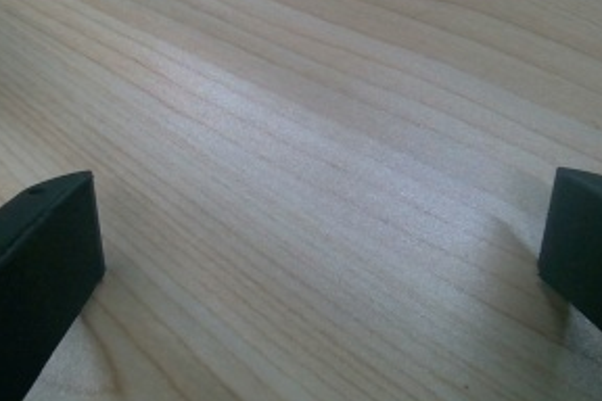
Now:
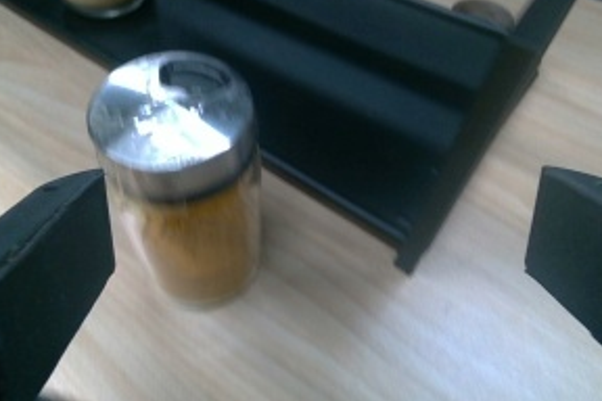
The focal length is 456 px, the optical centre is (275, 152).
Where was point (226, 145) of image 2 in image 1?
out of view
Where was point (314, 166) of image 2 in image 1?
out of view
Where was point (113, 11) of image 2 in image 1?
out of view
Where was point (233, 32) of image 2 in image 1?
out of view
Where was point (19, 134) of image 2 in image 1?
out of view
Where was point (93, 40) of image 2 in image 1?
out of view
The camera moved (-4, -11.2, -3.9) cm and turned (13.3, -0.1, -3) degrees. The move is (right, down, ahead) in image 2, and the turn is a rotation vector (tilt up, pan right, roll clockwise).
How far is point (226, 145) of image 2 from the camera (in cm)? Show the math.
Same point in image 1: out of view, so can't triangulate
Estimated depth ≈ 14.0 cm
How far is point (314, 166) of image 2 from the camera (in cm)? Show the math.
Same point in image 1: out of view, so can't triangulate
Estimated depth ≈ 24.0 cm
